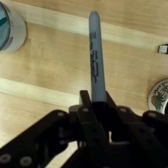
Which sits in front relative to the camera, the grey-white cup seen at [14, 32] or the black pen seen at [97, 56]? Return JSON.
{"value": "black pen"}
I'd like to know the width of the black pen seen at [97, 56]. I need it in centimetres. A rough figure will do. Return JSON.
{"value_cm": 1}
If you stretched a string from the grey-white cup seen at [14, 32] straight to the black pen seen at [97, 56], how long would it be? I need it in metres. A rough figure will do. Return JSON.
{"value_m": 0.12}
